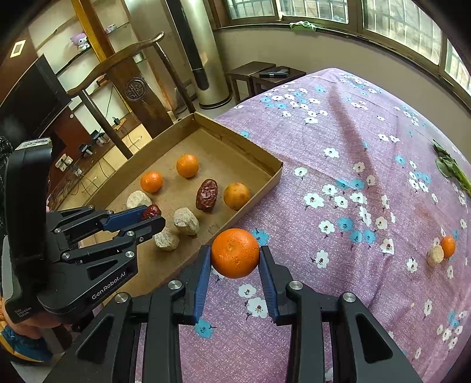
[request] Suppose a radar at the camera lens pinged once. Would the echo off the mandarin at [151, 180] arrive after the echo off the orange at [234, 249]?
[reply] yes
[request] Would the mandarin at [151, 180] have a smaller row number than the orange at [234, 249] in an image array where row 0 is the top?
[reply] yes
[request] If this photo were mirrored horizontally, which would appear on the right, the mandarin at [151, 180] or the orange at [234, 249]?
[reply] the mandarin
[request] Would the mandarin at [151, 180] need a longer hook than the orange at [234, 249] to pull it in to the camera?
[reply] yes
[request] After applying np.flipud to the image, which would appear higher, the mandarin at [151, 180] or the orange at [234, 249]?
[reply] the orange
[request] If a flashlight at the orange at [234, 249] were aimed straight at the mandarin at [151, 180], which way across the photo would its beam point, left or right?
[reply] left
